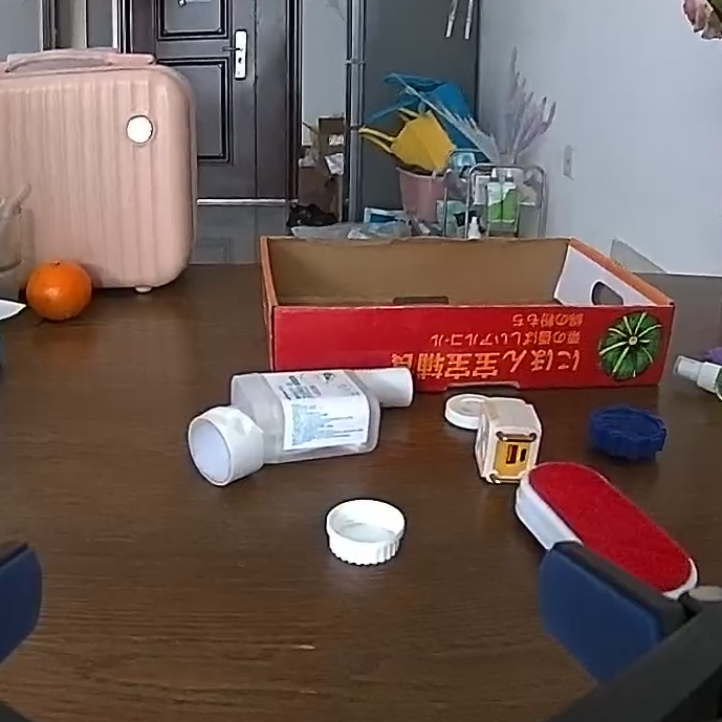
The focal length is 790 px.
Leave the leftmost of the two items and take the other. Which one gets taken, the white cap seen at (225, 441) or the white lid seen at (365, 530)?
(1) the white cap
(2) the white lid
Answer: 2
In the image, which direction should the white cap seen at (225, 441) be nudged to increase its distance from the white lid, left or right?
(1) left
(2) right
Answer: 1
